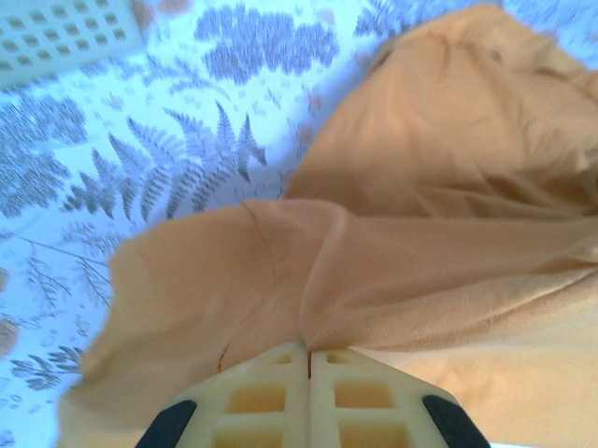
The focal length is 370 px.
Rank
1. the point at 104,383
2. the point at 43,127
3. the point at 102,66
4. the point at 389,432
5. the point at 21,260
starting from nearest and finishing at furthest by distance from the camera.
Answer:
the point at 389,432
the point at 104,383
the point at 21,260
the point at 43,127
the point at 102,66

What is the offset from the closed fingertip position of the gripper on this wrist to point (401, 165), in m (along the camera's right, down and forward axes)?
(0.075, -0.080, 0.189)

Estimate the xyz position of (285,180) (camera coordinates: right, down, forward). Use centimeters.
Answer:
(-1.3, -3.4, 28.4)

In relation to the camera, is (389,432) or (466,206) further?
(466,206)

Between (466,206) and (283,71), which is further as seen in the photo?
(283,71)

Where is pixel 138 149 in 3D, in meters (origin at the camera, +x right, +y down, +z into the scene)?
(-0.130, -0.059, 0.287)

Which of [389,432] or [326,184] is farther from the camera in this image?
[326,184]

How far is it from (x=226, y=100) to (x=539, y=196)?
264 mm

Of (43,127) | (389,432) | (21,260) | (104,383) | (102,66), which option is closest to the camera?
(389,432)

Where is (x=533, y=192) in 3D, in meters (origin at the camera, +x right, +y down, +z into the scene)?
(0.181, -0.025, 0.283)

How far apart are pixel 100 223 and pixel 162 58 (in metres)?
0.155

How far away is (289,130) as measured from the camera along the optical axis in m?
0.298

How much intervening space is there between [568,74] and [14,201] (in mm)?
470

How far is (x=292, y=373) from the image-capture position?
0.073m

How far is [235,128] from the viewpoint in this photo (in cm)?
29.7

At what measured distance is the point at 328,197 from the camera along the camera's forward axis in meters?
0.269

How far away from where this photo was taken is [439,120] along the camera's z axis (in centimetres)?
29.9

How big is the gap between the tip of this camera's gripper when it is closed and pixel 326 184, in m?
0.190

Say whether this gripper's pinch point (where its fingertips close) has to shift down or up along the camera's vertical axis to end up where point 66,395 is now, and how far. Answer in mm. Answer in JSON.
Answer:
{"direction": "down", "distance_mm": 73}

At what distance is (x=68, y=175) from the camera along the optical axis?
27.8cm

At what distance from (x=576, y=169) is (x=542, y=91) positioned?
7.7 centimetres

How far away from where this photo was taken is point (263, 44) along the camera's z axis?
0.325 metres

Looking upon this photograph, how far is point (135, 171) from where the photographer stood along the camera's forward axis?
0.281 metres

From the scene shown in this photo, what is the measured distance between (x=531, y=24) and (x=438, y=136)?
171mm

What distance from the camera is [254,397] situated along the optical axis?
0.239 ft

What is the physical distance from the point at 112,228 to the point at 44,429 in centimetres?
13.3

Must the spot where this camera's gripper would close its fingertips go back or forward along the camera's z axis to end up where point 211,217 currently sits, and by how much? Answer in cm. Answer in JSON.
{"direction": "forward", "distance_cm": 13.3}
